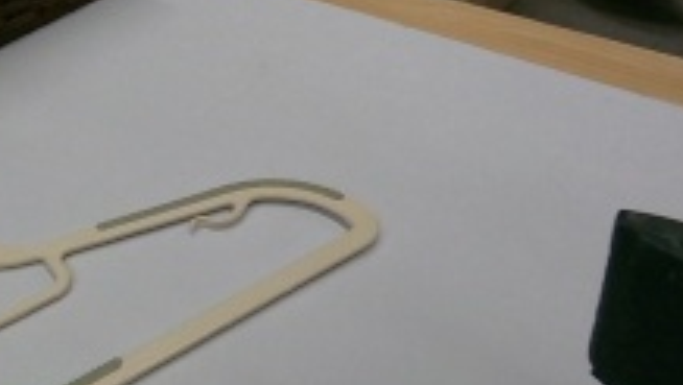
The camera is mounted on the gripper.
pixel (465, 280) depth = 305mm
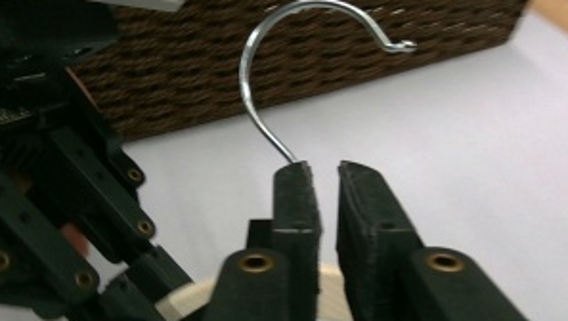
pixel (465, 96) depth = 323mm
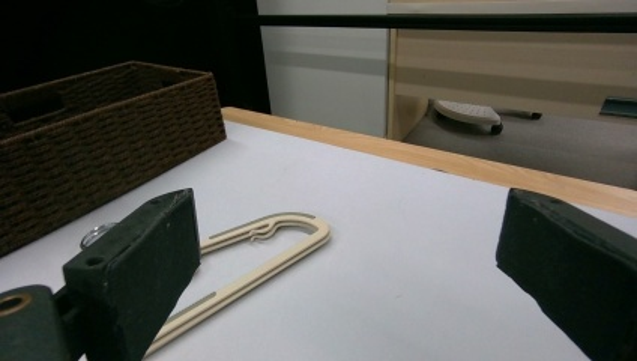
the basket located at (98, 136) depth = 421mm
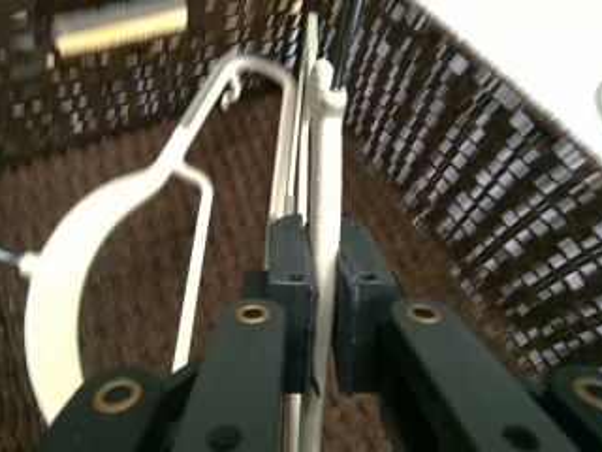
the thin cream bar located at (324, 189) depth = 89mm
